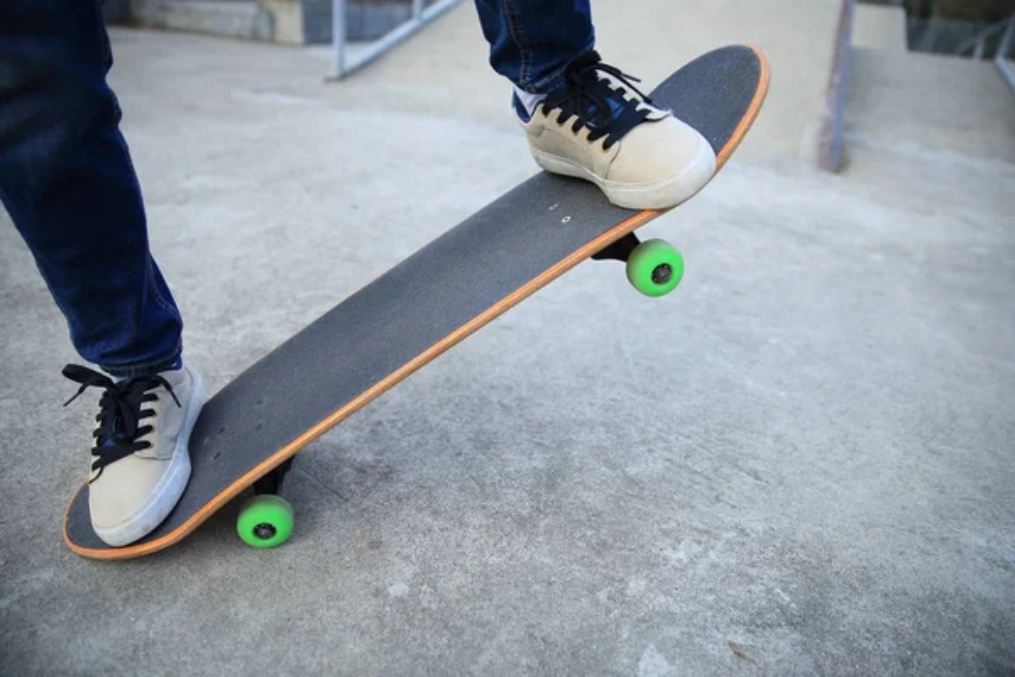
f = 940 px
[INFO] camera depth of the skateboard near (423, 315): 89 centimetres.
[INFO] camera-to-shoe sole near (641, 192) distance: 88 centimetres.
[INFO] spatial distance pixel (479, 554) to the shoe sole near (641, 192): 37 centimetres.
